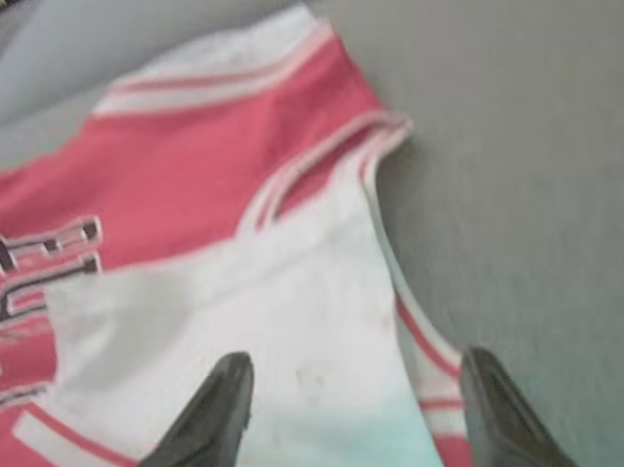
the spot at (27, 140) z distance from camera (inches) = 16
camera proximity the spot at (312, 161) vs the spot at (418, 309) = spot at (418, 309)
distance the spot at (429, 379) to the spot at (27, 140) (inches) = 14
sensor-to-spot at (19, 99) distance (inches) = 25
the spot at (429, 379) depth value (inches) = 6
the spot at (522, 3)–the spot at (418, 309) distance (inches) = 8
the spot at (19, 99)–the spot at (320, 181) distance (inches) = 22
